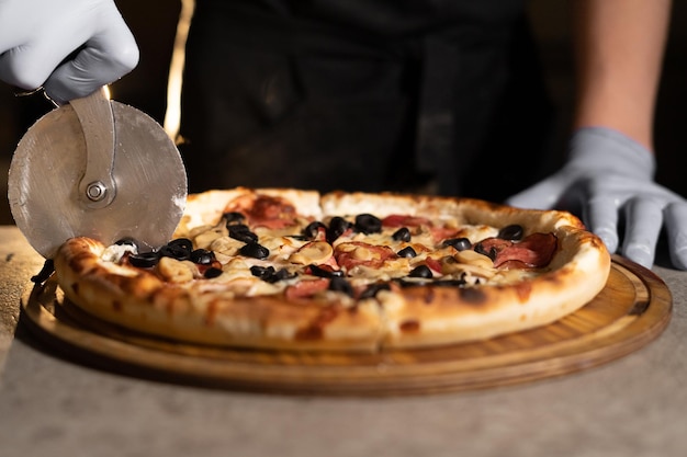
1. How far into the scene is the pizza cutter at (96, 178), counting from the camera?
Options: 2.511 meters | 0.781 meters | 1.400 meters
0.781 meters
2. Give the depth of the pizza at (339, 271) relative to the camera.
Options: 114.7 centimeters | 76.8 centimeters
76.8 centimeters
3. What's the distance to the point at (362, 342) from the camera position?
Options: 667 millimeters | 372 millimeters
667 millimeters
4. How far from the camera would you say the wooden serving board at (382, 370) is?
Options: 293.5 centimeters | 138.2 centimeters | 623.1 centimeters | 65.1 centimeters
65.1 centimeters
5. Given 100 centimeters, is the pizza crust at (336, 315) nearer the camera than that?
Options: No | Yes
Yes
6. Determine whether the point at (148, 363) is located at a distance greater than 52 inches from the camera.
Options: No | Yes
No
